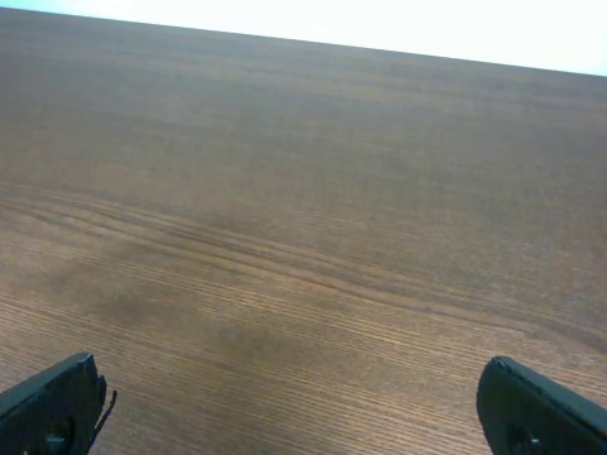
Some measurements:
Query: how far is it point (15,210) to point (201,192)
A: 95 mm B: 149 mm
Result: B
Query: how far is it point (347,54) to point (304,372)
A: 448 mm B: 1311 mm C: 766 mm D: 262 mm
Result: A
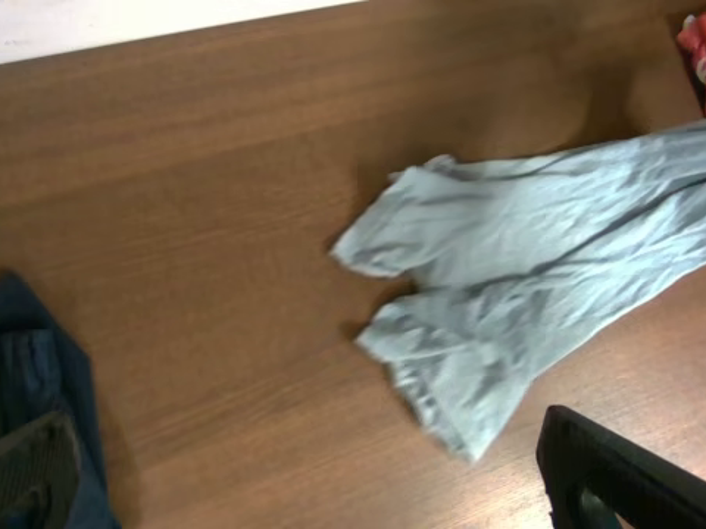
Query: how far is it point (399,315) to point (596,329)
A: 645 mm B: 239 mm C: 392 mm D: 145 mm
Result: B
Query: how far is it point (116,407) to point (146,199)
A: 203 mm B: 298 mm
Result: A
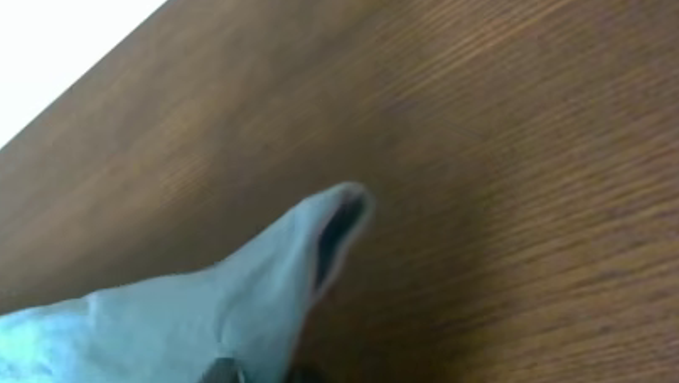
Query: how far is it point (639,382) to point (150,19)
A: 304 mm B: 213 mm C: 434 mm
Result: A
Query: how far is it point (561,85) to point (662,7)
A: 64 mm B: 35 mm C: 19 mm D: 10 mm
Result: B
